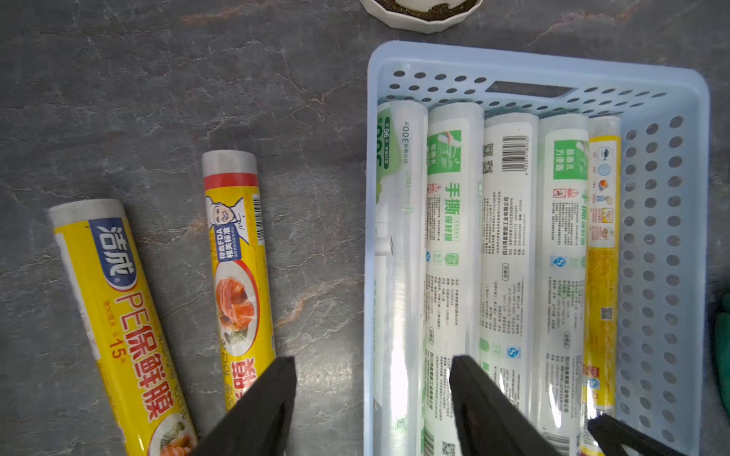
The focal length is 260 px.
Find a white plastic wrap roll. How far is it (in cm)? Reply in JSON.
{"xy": [457, 119], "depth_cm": 19.7}
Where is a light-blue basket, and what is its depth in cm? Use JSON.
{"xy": [657, 97], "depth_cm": 19.1}
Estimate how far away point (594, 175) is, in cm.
22.6
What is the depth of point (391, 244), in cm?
19.5
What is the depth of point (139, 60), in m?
0.225
